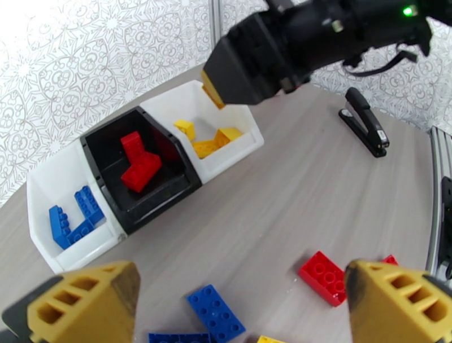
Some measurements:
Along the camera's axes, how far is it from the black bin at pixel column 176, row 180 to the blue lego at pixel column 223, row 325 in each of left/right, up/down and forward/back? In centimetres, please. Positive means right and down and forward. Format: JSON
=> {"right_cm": 6.3, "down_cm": 13.6, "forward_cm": -10.6}
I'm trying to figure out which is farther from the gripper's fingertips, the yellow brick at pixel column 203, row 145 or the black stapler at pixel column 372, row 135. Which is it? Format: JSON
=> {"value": "black stapler"}
